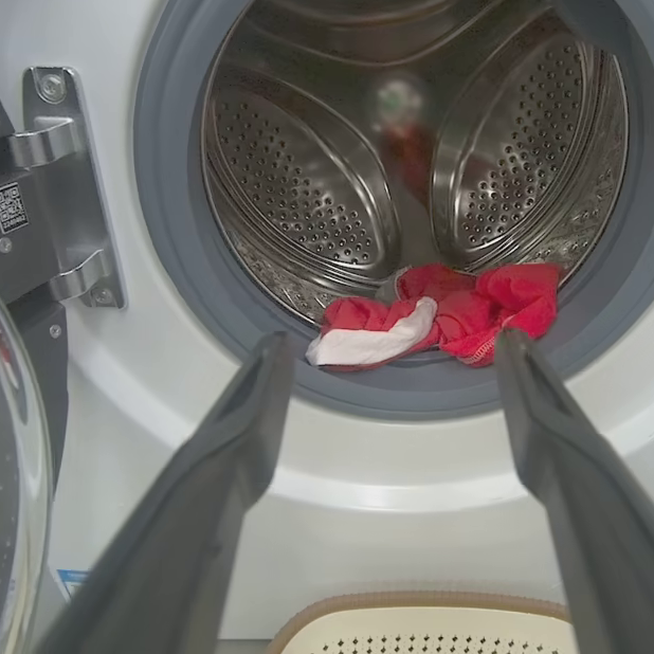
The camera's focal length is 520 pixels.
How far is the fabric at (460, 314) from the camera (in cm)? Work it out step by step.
Physical size ≈ 17.8 cm
Edge pixels: (324, 319), (555, 312)
Size in the image = √((555 − 324)² + (319 − 312)²) = 231 px
Distance = focal length × physical size / size in the image = 520 × 17.8 / 231 = 40.1 cm
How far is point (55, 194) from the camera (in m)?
0.280
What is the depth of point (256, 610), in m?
0.457
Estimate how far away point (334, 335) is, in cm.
38.5
